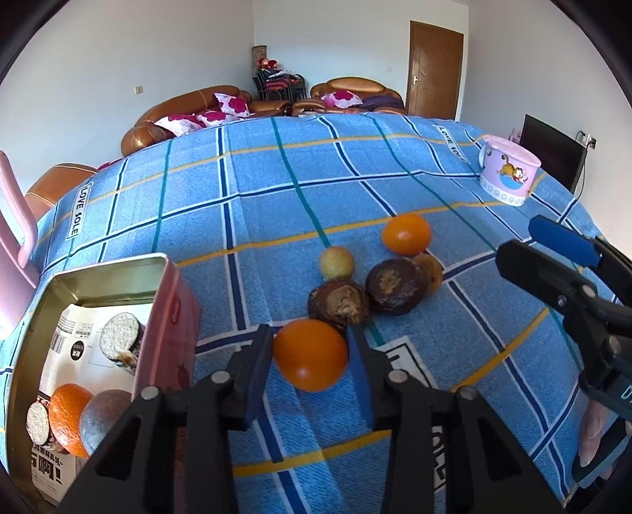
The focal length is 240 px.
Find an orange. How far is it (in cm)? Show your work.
Location: (308, 350)
Edge pixels: (285, 378), (335, 329)
Size in pixels = √((335 - 285)² + (378 - 329)²) = 70 px
True size ≈ 3.4 cm
Distance = focal length × true size / size in pixels = 240 × 3.4 / 70 = 11.7 cm
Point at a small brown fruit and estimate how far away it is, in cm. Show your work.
Location: (339, 302)
Edge pixels: (307, 306), (367, 304)
Size in pixels = √((367 - 307)² + (306 - 304)²) = 60 px
True size ≈ 3.4 cm
Distance = focal length × true size / size in pixels = 240 × 3.4 / 60 = 13.6 cm
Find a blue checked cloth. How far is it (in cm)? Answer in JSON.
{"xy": [244, 202], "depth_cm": 23.3}
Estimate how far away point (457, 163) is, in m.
0.319
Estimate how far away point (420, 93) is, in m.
2.830
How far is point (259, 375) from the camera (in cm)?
8.6
